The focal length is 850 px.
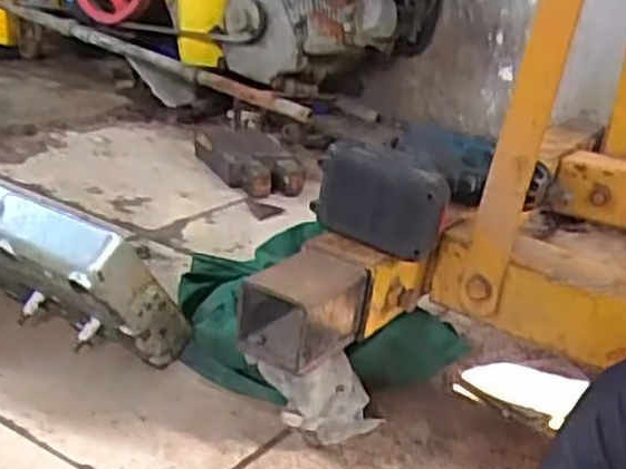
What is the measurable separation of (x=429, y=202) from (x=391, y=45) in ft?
3.06

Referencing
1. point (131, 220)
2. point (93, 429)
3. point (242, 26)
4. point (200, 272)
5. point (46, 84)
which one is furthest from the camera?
point (46, 84)

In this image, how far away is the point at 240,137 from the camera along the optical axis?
54.85 inches

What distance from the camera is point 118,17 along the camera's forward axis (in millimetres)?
1599

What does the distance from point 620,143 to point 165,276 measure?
61.4 cm

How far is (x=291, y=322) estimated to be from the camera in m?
0.70

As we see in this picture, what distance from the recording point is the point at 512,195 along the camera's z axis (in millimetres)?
751

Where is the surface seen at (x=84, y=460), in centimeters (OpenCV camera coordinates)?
(-18.5, 18.3, 67.4)

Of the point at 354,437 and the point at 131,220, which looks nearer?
the point at 354,437

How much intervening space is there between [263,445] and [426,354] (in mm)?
178

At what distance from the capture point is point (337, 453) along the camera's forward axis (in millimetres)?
726

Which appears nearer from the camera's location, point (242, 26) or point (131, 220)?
point (131, 220)

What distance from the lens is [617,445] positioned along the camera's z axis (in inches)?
16.56

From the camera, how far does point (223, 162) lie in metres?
1.32

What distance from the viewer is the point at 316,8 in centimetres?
149.5

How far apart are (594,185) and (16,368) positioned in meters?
0.72

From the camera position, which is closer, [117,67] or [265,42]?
[265,42]

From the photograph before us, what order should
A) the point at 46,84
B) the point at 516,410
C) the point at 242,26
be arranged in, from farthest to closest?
1. the point at 46,84
2. the point at 242,26
3. the point at 516,410

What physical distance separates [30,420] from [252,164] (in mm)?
677

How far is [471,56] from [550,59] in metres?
0.92

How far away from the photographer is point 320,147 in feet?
5.20

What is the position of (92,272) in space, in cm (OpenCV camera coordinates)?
(-17.8, 3.1, 68.4)

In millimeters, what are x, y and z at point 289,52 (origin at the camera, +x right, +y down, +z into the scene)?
(-41, -317, 1526)
